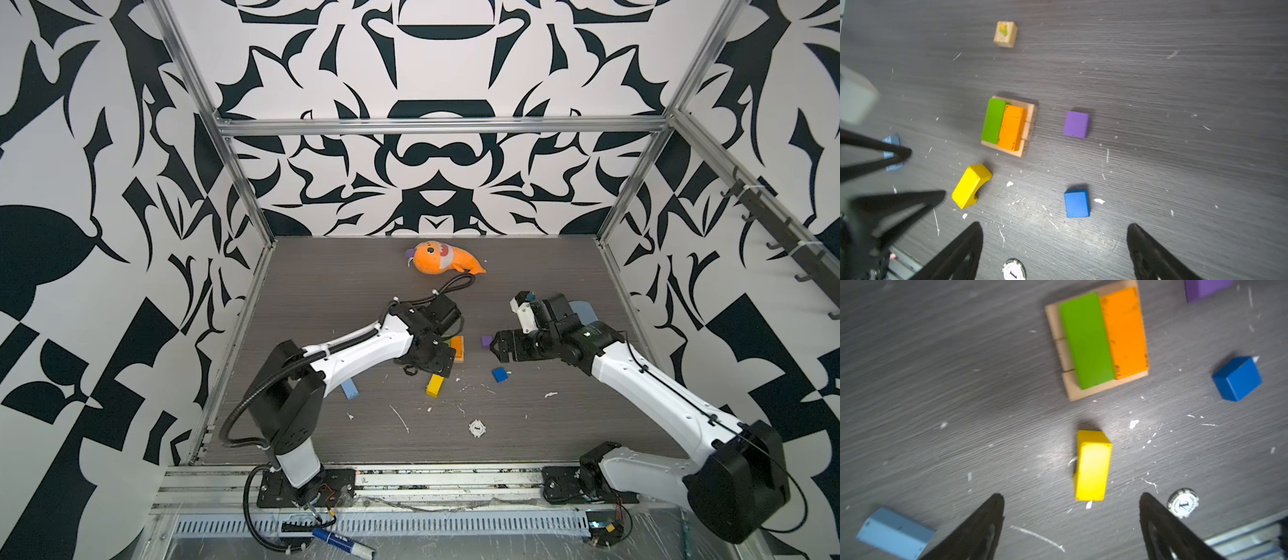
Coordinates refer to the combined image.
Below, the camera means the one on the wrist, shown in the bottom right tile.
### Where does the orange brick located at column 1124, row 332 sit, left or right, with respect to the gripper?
right

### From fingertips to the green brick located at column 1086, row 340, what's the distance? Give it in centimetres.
10.6 centimetres

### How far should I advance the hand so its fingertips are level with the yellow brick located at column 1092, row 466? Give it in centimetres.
4.7 centimetres

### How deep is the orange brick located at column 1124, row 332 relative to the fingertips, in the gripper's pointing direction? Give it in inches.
2.8 inches

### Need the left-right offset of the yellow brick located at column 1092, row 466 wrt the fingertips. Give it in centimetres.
right 2.3 centimetres

